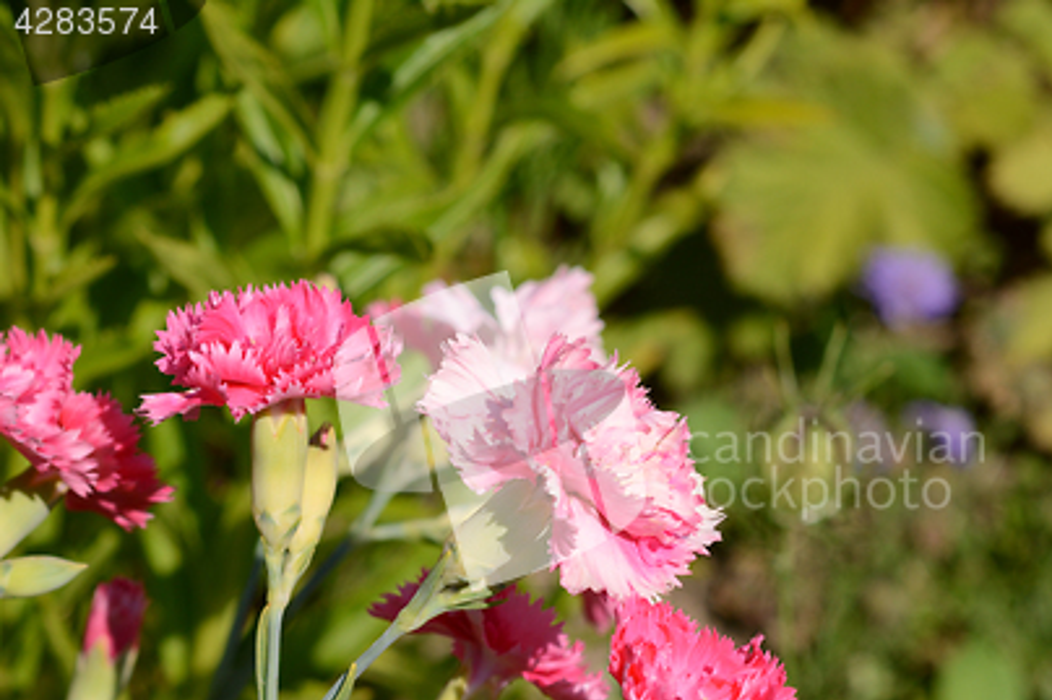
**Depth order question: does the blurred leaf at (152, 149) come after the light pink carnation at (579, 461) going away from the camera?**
Yep.

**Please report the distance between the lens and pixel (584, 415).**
0.205m.

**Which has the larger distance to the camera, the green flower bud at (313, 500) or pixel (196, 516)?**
Pixel (196, 516).

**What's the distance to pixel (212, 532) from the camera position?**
0.385m.

